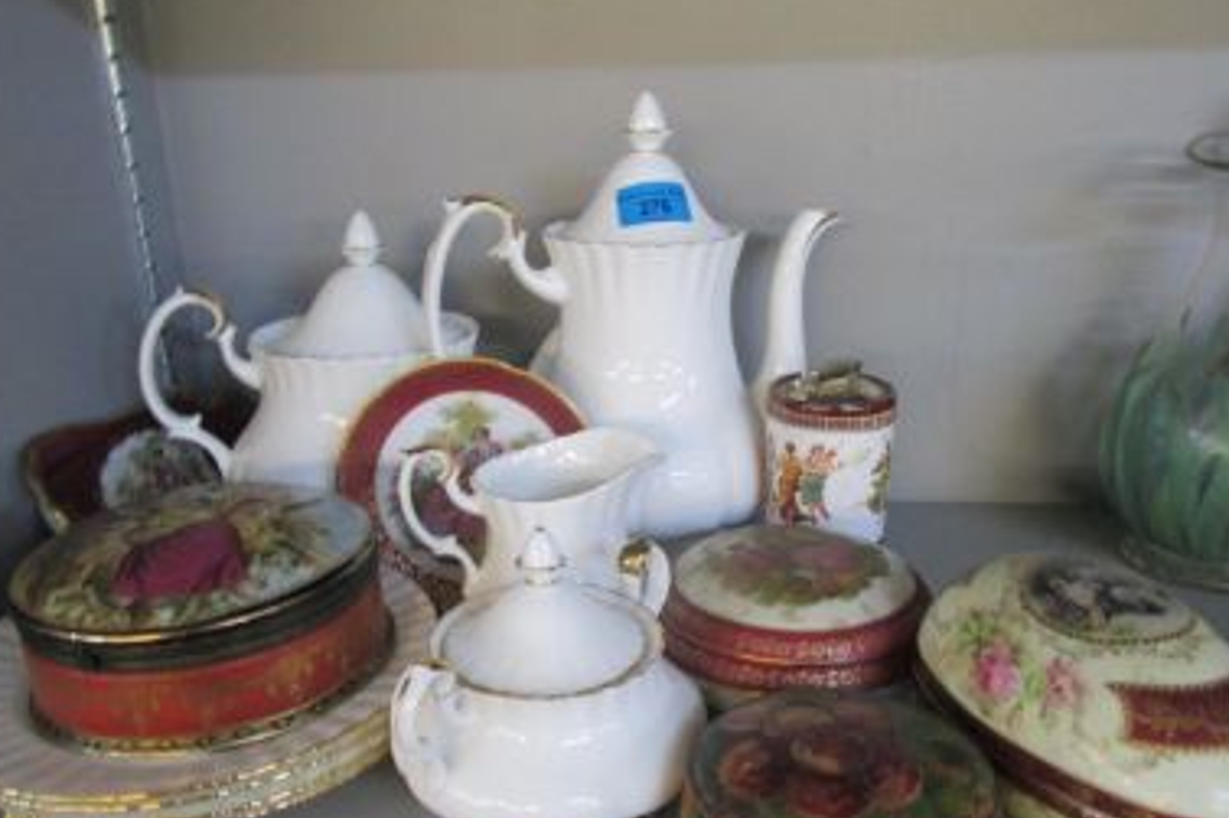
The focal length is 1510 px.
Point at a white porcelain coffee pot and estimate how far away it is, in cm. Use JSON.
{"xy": [653, 324], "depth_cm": 78.8}
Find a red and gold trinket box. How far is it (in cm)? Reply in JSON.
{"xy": [200, 617], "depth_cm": 62.5}
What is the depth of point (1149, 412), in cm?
79.1
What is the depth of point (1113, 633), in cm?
60.7
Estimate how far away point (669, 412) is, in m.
0.801
